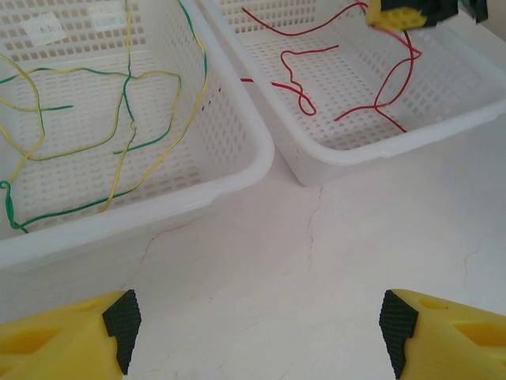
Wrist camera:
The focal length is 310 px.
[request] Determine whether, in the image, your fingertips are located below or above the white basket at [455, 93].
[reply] Below.
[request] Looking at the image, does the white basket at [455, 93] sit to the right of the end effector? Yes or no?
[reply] Yes.
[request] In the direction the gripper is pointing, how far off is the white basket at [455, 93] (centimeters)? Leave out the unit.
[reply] 30.9
